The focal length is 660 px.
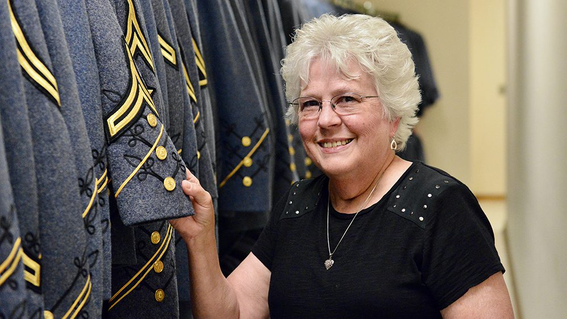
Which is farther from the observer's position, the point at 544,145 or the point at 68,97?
the point at 544,145

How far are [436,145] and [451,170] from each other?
25 centimetres

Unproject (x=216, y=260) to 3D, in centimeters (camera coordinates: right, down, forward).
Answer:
(-15, 22, 144)

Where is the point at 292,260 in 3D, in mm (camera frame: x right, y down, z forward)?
(22, 236, 1549)

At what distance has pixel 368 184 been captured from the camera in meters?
1.54

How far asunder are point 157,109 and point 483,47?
7252mm

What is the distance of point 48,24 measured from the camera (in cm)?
97

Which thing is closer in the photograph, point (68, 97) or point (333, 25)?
point (68, 97)

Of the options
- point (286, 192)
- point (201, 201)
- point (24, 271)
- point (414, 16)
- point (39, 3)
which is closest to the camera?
point (24, 271)

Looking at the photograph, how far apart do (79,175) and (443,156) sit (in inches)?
188

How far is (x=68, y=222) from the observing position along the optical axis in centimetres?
94

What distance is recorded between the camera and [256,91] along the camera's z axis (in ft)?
6.13

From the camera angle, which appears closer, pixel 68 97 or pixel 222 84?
pixel 68 97

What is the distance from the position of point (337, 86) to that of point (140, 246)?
55 centimetres

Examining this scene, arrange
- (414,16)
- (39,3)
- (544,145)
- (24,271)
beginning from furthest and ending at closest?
(414,16) > (544,145) > (39,3) > (24,271)

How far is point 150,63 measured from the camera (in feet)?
4.08

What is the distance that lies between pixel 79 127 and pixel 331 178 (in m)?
0.71

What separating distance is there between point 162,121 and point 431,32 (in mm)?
4511

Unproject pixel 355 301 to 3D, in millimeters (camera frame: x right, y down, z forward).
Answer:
(153, 300, 1399)

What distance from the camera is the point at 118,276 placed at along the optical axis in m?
1.26

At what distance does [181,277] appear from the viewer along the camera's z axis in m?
1.55

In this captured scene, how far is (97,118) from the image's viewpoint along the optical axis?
107 centimetres

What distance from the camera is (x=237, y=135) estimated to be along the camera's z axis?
1866 millimetres
